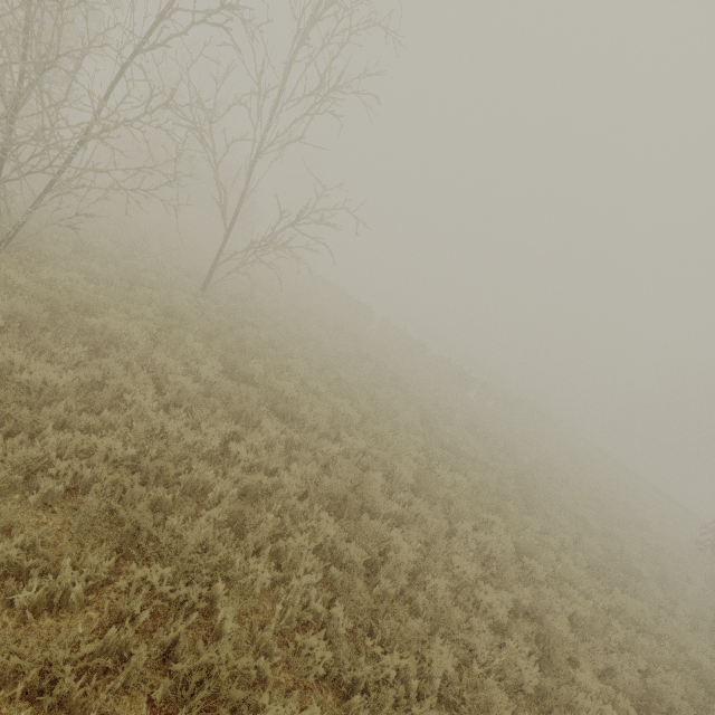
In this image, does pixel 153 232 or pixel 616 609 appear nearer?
pixel 616 609

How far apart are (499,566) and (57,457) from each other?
27.3 feet

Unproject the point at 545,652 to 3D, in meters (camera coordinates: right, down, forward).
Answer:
(3.12, 4.90, 5.93)

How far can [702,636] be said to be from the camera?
31.8 feet

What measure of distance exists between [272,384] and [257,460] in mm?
2975

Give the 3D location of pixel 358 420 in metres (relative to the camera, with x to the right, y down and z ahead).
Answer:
(0.02, 1.79, 10.15)

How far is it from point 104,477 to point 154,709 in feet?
7.66

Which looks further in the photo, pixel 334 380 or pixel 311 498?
pixel 334 380

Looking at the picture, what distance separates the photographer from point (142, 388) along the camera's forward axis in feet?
21.3

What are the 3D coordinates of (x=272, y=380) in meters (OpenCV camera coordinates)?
(-2.20, 0.59, 9.20)

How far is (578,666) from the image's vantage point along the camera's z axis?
6.45 metres

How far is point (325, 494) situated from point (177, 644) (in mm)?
3439

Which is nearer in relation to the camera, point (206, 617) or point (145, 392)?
point (206, 617)

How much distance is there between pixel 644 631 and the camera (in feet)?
29.0

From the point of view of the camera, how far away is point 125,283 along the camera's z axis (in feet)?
33.3

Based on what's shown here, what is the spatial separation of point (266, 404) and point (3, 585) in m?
4.88

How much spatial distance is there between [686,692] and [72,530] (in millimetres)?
11284

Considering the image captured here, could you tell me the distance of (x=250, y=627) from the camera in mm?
4203

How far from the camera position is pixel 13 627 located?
124 inches

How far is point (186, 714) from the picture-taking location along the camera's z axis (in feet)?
10.6

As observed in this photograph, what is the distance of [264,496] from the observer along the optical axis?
5824 millimetres

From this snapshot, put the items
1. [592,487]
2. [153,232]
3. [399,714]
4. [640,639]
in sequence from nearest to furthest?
[399,714] < [640,639] < [153,232] < [592,487]

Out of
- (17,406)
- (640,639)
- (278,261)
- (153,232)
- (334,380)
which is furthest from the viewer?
(278,261)
